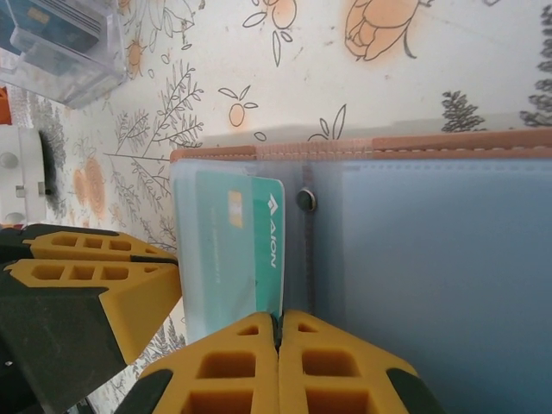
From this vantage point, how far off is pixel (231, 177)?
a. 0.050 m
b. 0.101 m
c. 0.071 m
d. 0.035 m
b. 0.101 m
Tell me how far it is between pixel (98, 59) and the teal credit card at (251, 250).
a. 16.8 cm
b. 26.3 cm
a. 16.8 cm
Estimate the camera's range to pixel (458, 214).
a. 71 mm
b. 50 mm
a. 71 mm
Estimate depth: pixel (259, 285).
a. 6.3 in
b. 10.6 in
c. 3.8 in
c. 3.8 in
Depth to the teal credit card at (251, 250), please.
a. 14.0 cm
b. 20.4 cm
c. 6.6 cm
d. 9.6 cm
d. 9.6 cm
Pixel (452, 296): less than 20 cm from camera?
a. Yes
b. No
a. Yes
